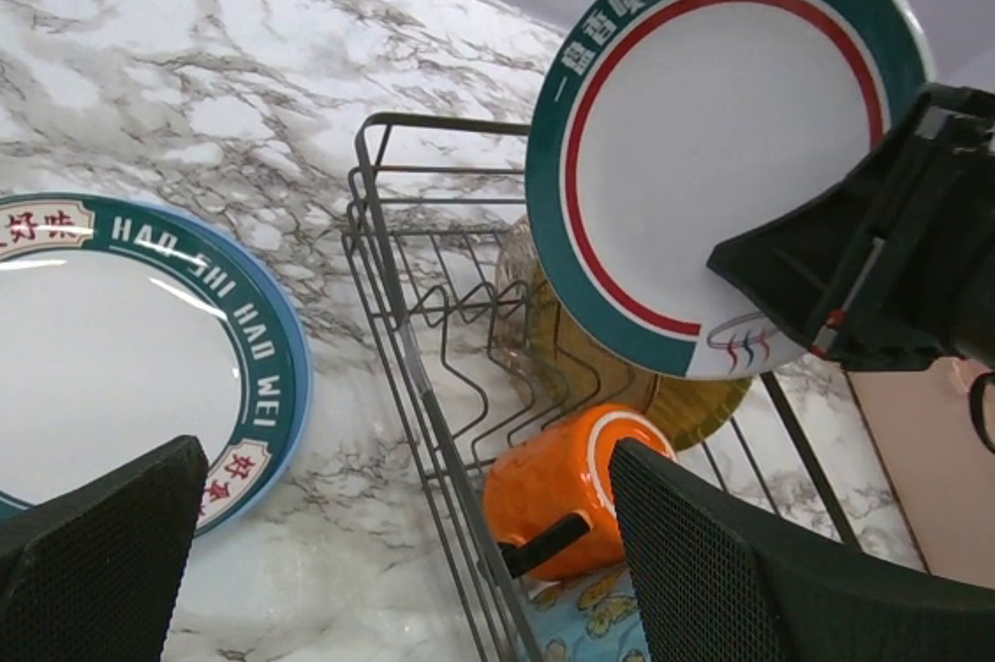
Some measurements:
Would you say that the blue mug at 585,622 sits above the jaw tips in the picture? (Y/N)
N

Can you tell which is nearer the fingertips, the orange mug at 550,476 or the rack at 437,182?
orange mug

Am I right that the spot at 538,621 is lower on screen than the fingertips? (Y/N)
Y

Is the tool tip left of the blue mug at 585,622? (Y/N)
Y

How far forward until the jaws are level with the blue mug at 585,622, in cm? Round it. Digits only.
4

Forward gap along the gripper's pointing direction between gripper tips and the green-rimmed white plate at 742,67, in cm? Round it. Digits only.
22

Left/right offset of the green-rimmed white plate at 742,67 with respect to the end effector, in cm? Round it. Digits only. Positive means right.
15

